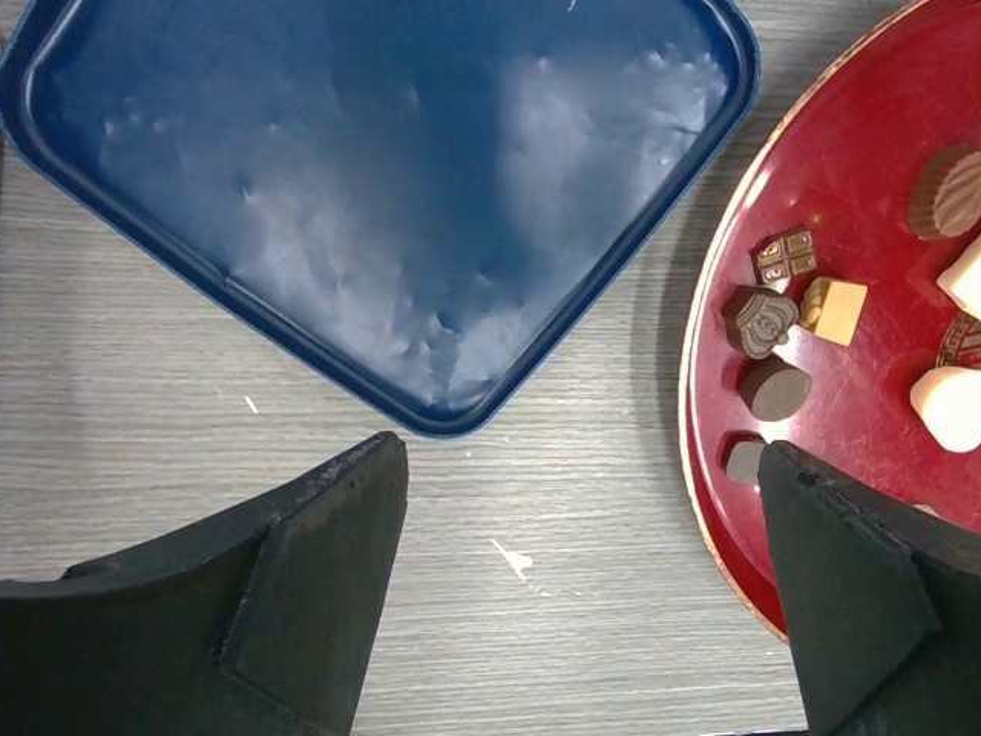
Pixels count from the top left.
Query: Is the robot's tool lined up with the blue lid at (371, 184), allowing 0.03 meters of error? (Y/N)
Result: N
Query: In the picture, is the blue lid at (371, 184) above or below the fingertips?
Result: In the picture, the blue lid at (371, 184) is above the fingertips.
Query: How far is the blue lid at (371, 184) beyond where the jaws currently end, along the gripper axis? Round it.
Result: Close to 0.11 meters.
